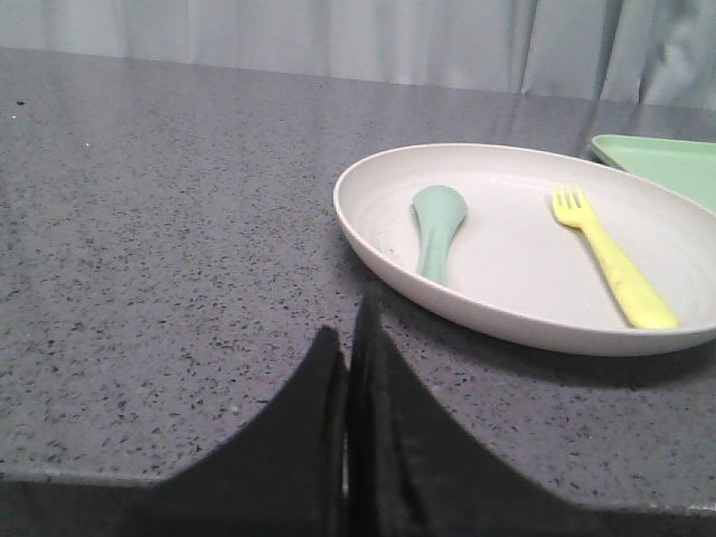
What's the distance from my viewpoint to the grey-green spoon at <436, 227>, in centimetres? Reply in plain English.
The estimated depth of the grey-green spoon at <436, 227> from the camera is 32.0 centimetres.
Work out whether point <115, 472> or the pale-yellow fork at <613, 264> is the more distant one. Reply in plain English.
In this photo, of point <115, 472> and the pale-yellow fork at <613, 264>, the more distant one is the pale-yellow fork at <613, 264>.
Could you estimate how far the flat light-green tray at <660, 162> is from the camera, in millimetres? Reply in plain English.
The flat light-green tray at <660, 162> has a depth from the camera of 505 millimetres.
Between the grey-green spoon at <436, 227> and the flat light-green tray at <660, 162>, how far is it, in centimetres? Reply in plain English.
The flat light-green tray at <660, 162> and the grey-green spoon at <436, 227> sit about 30.2 centimetres from each other.
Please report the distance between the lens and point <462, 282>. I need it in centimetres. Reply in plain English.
Point <462, 282> has a depth from the camera of 28.9 centimetres.
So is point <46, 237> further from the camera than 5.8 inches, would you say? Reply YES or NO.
YES.
